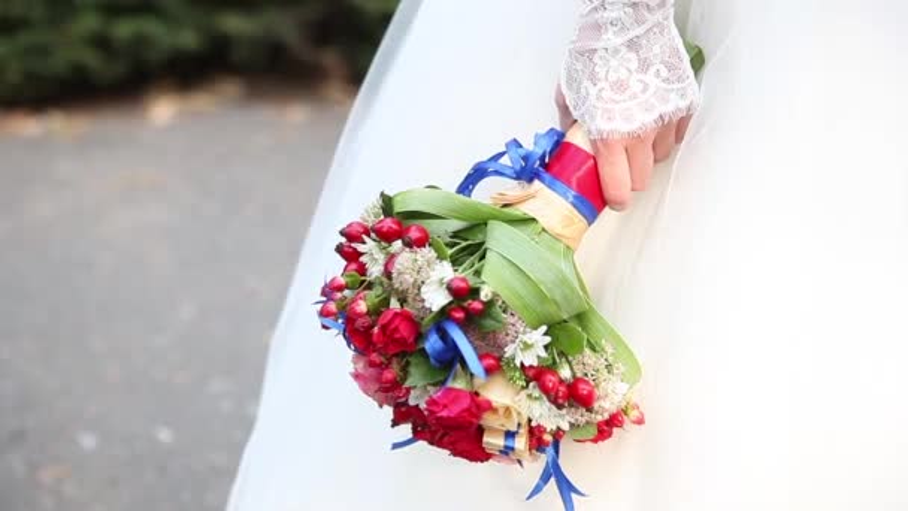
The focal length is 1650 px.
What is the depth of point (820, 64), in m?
1.158
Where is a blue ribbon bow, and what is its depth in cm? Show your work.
Pixel: (529, 171)
Edge pixels: (477, 163), (598, 211)
Size in pixels = √((598 - 477)² + (211 - 163)²) = 130 px
Physical size ≈ 9.2 cm
Distance from the camera = focal length × physical size / size in pixels = 1650 × 9.2 / 130 = 116.8 cm
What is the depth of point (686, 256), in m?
1.175
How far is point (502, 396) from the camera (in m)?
1.109
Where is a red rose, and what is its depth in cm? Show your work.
Pixel: (457, 443)
Edge pixels: (414, 429), (492, 456)
Size in pixels = √((492 - 414)² + (456 - 429)²) = 83 px
Physical size ≈ 5.6 cm
Distance from the camera = focal length × physical size / size in pixels = 1650 × 5.6 / 83 = 111.3 cm
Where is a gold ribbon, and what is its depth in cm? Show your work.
Pixel: (547, 211)
Edge pixels: (501, 191), (584, 232)
Size in pixels = √((584 - 501)² + (232 - 191)²) = 93 px
Physical size ≈ 6.5 cm
Distance from the camera = focal length × physical size / size in pixels = 1650 × 6.5 / 93 = 115.3 cm
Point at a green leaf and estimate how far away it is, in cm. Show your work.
Pixel: (451, 206)
Edge pixels: (395, 197), (529, 217)
Size in pixels = √((529 - 395)² + (217 - 197)²) = 135 px
Physical size ≈ 9.5 cm
Distance from the camera = focal length × physical size / size in pixels = 1650 × 9.5 / 135 = 116.1 cm
